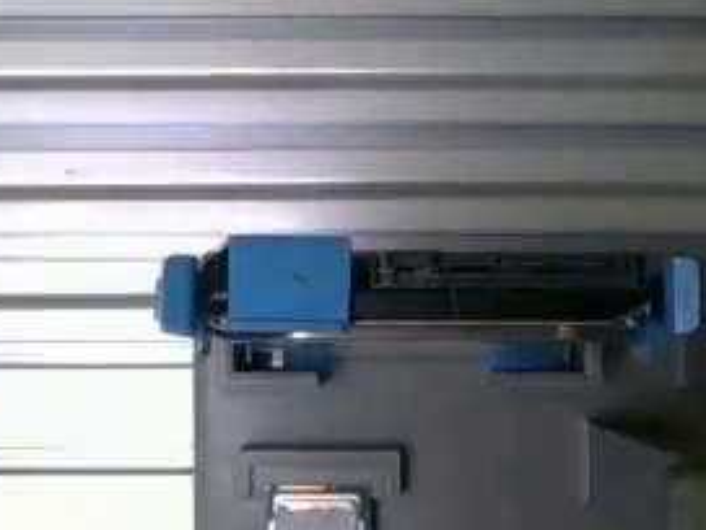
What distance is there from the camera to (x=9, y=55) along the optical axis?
387 millimetres

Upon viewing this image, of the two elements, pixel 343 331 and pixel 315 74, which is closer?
pixel 343 331

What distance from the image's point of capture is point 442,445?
0.366 meters

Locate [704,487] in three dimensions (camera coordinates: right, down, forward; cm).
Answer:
(8.1, 5.1, 23.1)

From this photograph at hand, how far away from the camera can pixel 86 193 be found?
383 mm

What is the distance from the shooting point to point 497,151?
1.252 feet

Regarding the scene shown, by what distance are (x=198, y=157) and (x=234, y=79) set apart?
3.1cm

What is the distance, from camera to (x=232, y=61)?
386 millimetres

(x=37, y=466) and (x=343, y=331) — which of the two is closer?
(x=343, y=331)

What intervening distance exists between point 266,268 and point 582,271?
0.225ft

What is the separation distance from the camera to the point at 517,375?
0.365m

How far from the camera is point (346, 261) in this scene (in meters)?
0.221

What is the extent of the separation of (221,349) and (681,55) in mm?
199

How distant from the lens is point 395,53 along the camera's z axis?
385 millimetres

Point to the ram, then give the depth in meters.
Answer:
(507, 305), 0.223 meters

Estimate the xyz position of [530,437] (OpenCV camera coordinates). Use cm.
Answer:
(6.4, 6.3, 36.6)

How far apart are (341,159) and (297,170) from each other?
0.054 ft
